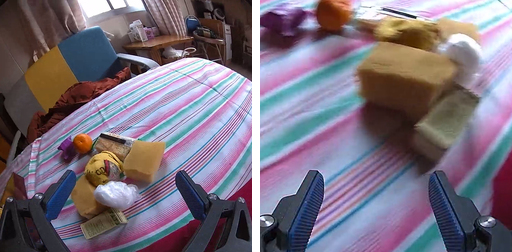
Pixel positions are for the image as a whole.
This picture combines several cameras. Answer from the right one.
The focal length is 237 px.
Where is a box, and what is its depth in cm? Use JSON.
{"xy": [446, 122], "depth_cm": 18.6}
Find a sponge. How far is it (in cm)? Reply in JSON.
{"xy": [406, 76], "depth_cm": 18.7}
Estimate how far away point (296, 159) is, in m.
0.183
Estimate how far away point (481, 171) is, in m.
0.200
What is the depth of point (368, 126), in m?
0.212
